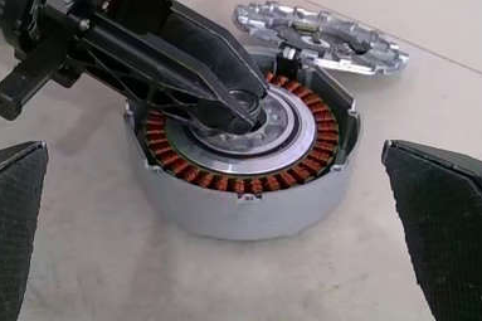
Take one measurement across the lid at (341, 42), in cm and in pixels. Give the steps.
Real size ≈ 9.1 cm
Endpoints: (232, 19), (408, 57)
Size in pixels = √((408 - 232)² + (57 - 19)²) = 180 px
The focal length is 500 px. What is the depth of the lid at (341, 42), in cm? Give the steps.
Depth = focal length · real size / size in pixels = 500 · 9.1 / 180 = 25.3 cm
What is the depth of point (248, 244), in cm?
17.9
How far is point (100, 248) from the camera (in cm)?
18.3
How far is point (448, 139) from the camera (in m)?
0.21
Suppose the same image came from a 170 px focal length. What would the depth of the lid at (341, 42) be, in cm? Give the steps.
Depth = focal length · real size / size in pixels = 170 · 9.1 / 180 = 8.6 cm
